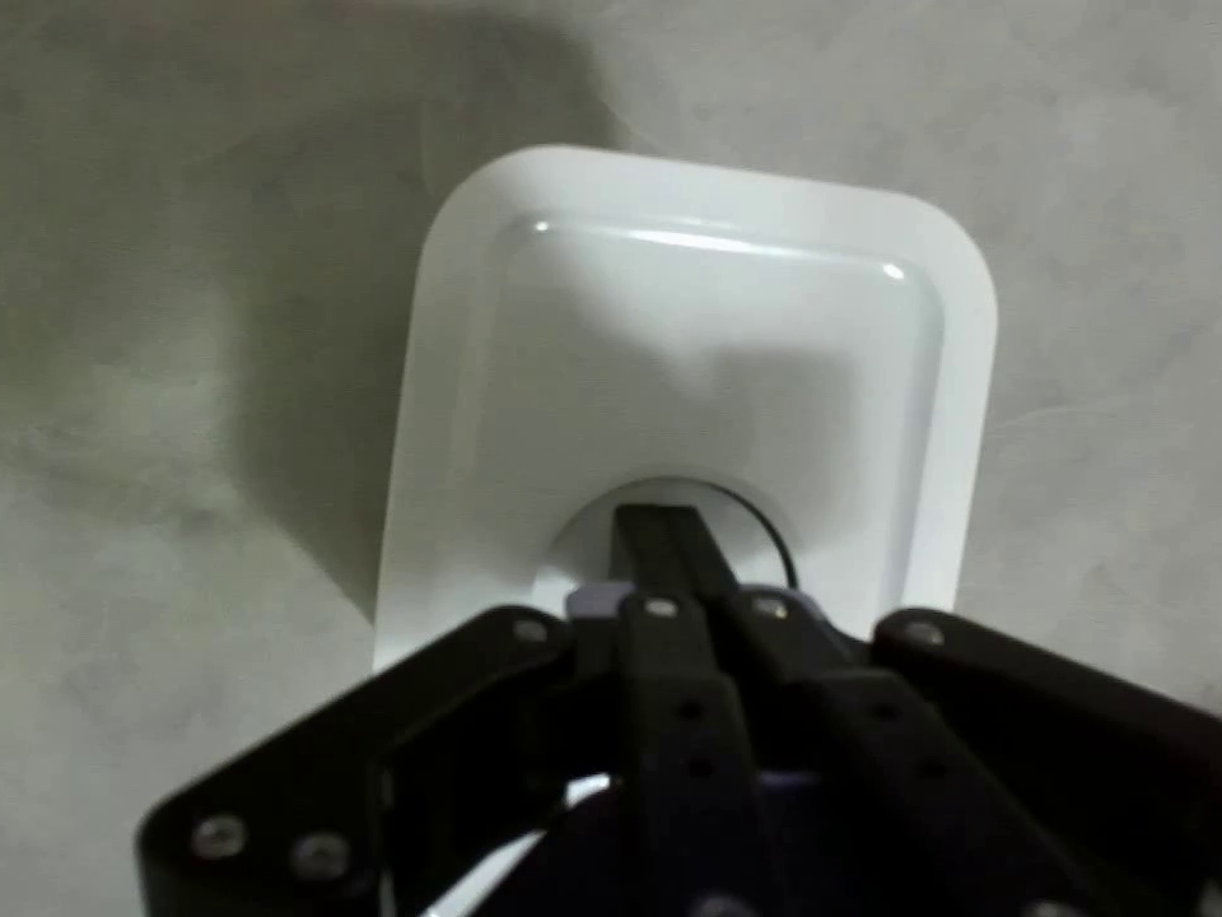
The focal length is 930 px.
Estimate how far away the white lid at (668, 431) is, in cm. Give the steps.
Physical span ≈ 10.4 cm
Edges: (399, 400), (976, 467)
Span in pixels = √((976 - 399)² + (467 - 400)²) = 581 px
Depth = focal length · physical span / span in pixels = 930 · 10.4 / 581 = 16.6 cm
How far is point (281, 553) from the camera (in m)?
0.332
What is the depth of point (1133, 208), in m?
0.335
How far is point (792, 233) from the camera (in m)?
0.159
